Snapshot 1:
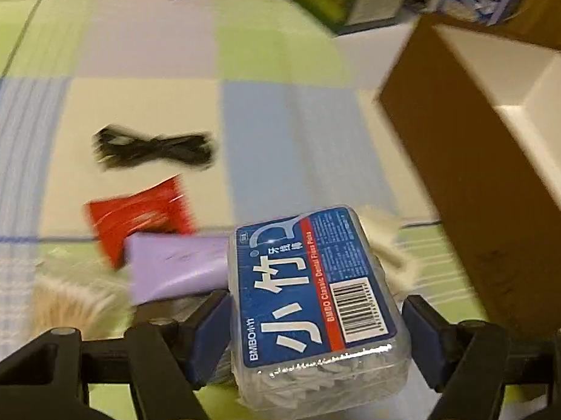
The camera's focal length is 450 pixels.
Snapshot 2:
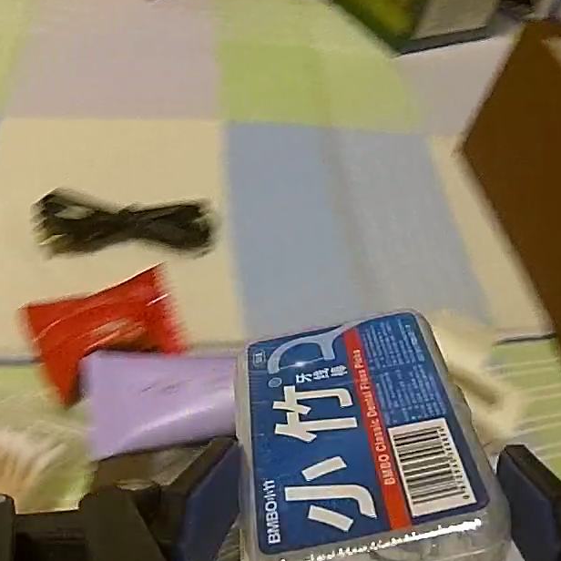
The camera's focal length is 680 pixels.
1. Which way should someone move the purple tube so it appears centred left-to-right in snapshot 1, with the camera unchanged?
right
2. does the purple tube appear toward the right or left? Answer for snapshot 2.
left
